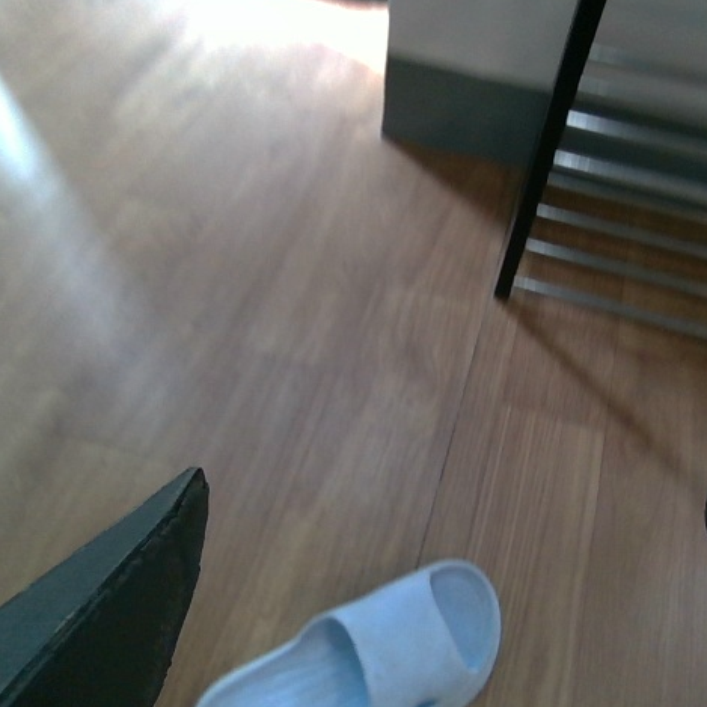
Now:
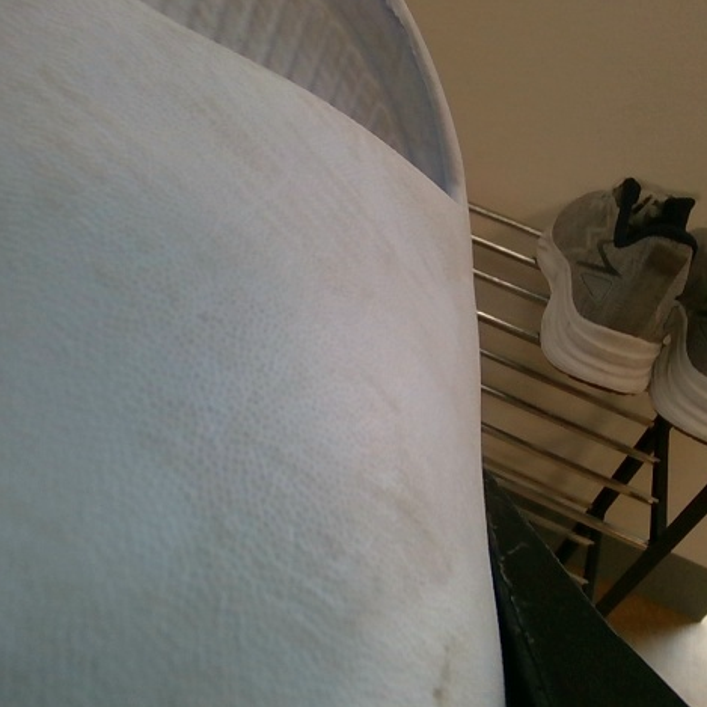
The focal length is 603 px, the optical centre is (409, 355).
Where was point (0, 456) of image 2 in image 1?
out of view
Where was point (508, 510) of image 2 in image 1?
on the gripper
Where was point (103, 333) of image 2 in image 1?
out of view
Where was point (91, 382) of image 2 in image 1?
out of view
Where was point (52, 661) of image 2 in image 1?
out of view
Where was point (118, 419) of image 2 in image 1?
out of view
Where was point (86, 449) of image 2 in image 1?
out of view
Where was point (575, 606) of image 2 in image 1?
on the gripper
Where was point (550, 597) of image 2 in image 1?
on the gripper
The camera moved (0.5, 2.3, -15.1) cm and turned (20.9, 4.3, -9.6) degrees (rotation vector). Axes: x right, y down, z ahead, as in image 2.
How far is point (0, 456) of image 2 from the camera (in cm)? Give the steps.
Match in image 1: out of view, so can't triangulate
Depth by eye ~ 5.6 cm
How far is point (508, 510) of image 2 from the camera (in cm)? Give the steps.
Match in image 1: it moves with the camera, so can't triangulate
Depth by eye ~ 7.9 cm
